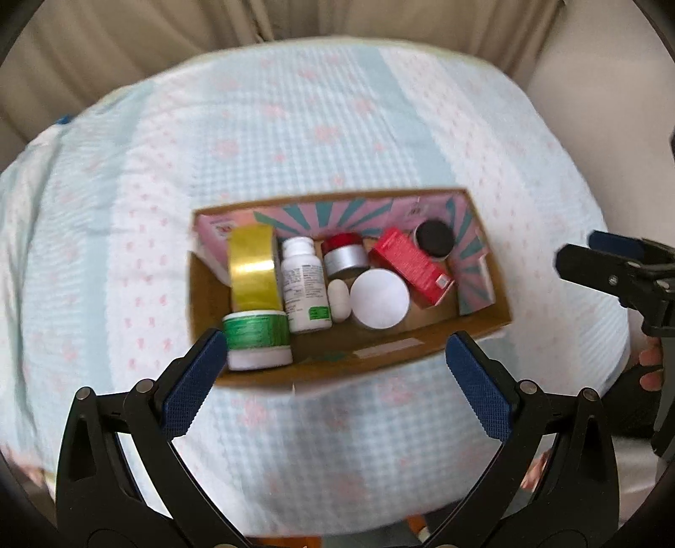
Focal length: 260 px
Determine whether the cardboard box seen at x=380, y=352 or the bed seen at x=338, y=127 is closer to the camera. The cardboard box seen at x=380, y=352 and the bed seen at x=338, y=127 differ in depth, and the closer of them is the cardboard box.
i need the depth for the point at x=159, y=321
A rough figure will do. Measured from the camera, the point at x=159, y=321 is 272 millimeters away.
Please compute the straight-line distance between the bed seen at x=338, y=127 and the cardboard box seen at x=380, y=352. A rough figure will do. The cardboard box seen at x=380, y=352 lies at a distance from the bed seen at x=338, y=127 of about 349 millimeters.
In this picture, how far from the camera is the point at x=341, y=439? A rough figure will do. The depth of the point at x=341, y=439 is 246 millimeters.
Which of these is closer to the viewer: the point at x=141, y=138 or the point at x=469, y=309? Of the point at x=141, y=138 and the point at x=469, y=309, the lower depth value goes to the point at x=469, y=309.
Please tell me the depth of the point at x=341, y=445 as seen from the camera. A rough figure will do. Judging by eye, the point at x=341, y=445 is 243 millimeters from the camera.
